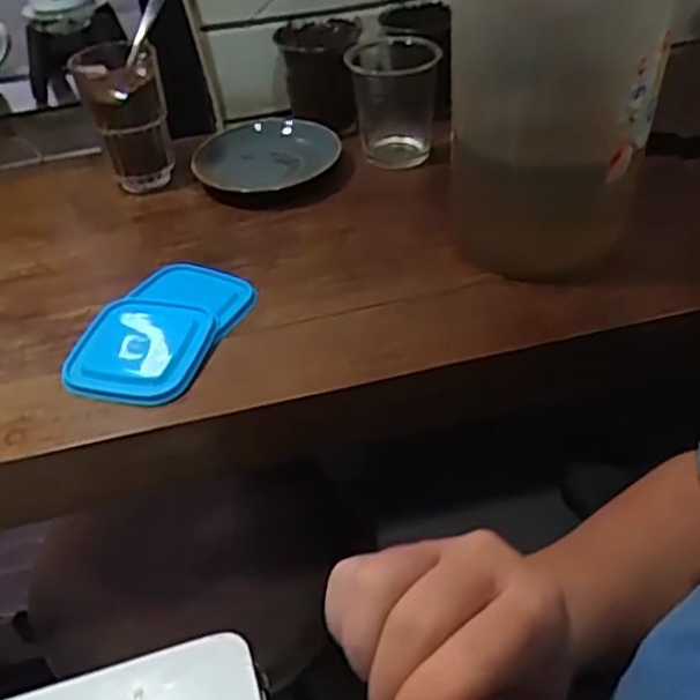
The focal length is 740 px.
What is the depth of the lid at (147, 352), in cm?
54.5
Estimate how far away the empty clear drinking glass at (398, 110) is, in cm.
74.7
